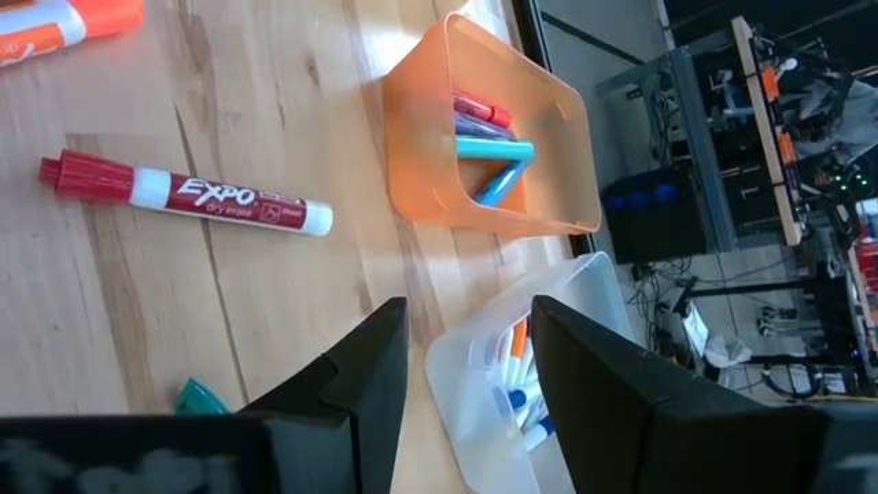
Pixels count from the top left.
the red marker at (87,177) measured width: 0.6 inches
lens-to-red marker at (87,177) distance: 6.6 inches
